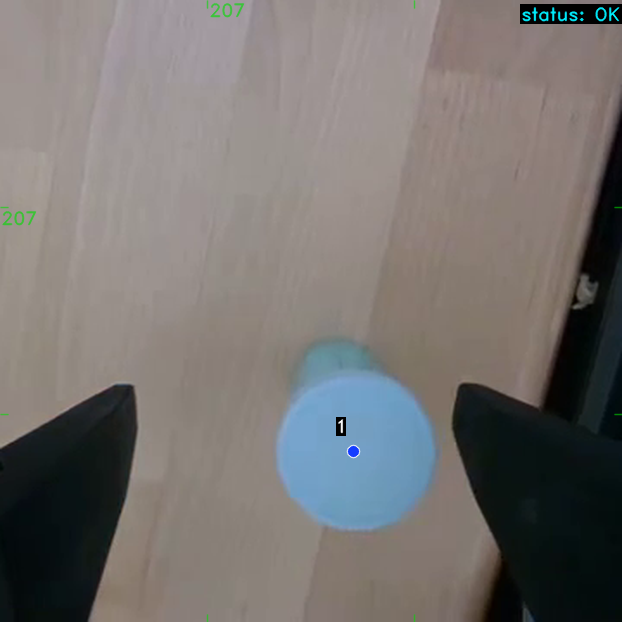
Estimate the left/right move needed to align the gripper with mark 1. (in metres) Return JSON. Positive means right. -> {"right_m": 0.009}
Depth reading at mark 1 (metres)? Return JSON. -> {"estimate_m": 0.093}
